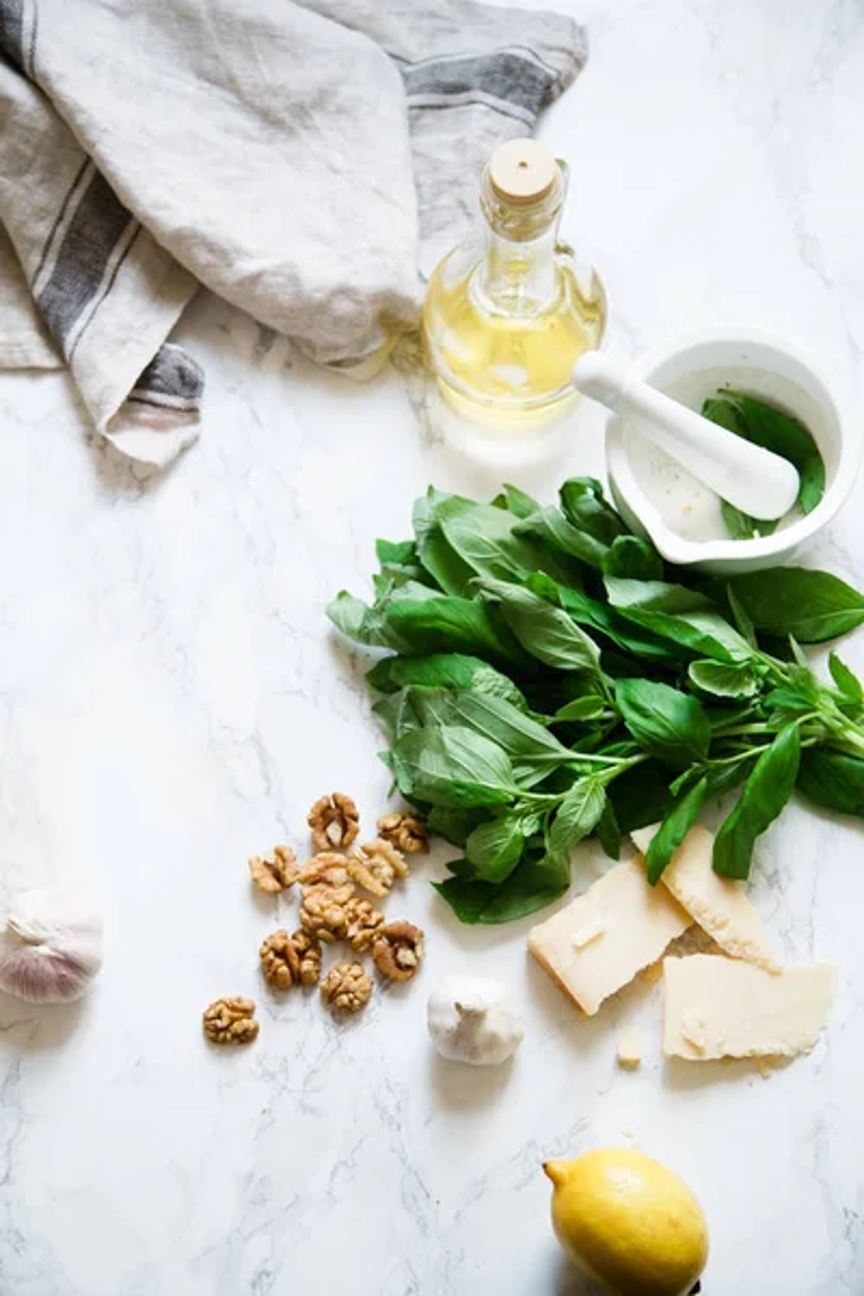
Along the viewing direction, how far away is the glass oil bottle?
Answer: 114cm
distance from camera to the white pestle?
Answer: 107cm
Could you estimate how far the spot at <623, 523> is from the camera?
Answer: 112cm
